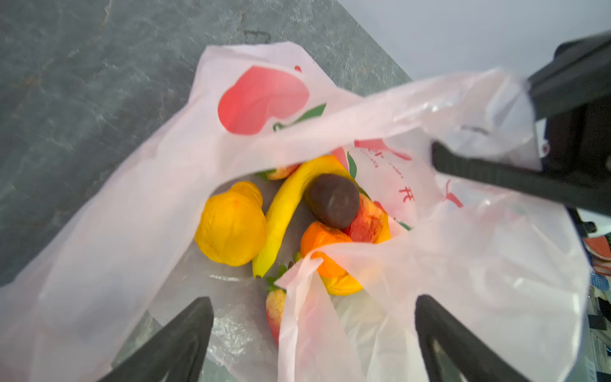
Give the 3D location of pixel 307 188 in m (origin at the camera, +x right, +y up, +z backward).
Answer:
(0.000, -0.001, -0.241)

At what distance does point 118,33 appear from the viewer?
0.236 metres

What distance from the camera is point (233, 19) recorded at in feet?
1.016

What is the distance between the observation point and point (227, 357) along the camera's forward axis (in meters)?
0.194

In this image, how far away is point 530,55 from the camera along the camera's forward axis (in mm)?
417

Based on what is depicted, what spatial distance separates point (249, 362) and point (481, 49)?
0.628 m

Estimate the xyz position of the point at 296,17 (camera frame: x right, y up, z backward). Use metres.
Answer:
(-0.019, 0.278, -0.373)

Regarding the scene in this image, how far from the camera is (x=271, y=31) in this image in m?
0.337

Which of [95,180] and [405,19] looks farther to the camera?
[405,19]

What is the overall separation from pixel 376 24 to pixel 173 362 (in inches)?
22.68

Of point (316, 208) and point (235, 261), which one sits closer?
point (235, 261)

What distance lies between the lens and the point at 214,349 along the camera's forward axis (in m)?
0.191

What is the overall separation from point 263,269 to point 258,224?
2.14 inches

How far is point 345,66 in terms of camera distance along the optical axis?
393 mm

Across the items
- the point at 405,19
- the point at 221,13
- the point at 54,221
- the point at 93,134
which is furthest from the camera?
the point at 405,19

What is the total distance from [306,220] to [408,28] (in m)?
0.446

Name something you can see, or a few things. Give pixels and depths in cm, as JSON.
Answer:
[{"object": "banana", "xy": [287, 204], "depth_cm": 22.3}, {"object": "yellow pear", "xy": [231, 224], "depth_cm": 16.6}, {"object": "strawberry", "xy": [276, 310], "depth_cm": 19.7}]

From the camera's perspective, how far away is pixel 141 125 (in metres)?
0.219
